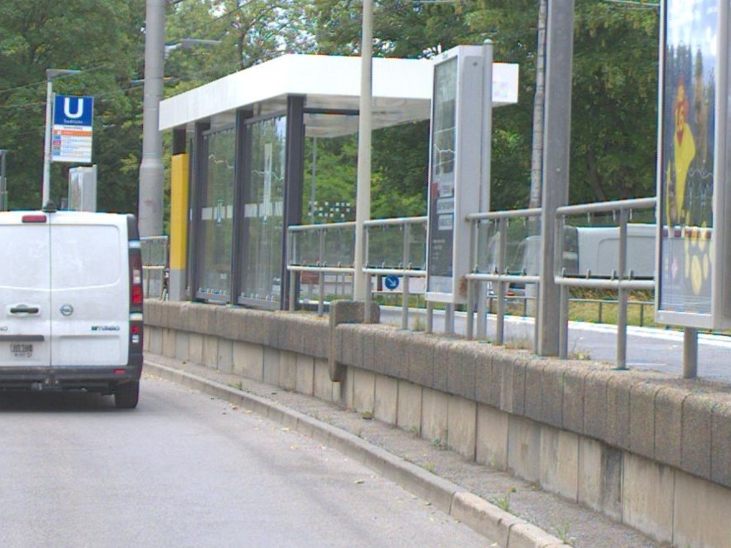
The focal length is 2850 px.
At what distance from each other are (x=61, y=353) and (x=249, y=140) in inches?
345

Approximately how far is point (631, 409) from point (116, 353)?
13.1 m

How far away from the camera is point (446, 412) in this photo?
849 inches

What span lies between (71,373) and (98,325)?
20.6 inches

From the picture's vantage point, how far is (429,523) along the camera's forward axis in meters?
16.8

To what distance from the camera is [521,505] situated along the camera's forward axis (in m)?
16.2

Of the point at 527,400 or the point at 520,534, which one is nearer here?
the point at 520,534

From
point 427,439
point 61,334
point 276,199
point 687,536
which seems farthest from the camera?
point 276,199

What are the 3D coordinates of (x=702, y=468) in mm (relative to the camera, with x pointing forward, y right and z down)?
(12737, 1502, 862)

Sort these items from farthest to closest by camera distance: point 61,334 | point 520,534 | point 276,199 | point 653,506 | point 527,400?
1. point 276,199
2. point 61,334
3. point 527,400
4. point 520,534
5. point 653,506

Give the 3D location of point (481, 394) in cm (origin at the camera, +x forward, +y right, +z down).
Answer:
(1940, 78, 81)

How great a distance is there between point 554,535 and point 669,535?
91 cm

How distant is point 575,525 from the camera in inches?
594

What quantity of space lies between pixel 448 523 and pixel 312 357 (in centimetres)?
1252

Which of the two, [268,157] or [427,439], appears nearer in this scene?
[427,439]

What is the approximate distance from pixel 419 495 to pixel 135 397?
9.12 metres

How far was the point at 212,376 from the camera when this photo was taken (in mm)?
33625

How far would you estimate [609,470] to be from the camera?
50.8 feet

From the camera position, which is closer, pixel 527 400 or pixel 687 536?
pixel 687 536

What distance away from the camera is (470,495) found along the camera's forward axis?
17123 millimetres

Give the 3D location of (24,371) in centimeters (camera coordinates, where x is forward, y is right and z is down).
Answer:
(2670, -320, 91)

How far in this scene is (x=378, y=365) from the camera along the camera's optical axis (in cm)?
2441

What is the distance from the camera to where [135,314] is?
1061 inches
